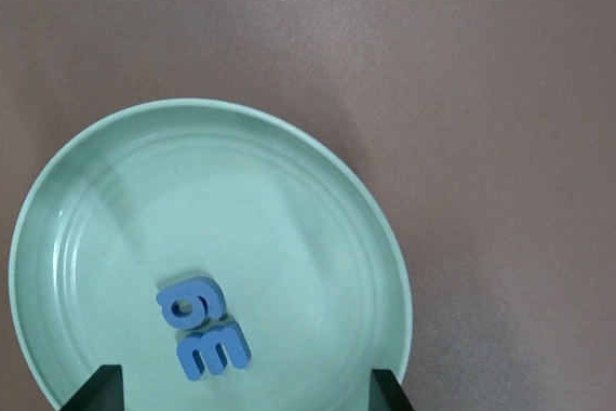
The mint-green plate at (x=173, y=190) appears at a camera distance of 8.3 inches.
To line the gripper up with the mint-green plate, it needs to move 1.6 inches left.
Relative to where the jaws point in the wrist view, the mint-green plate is 3.1 inches up.
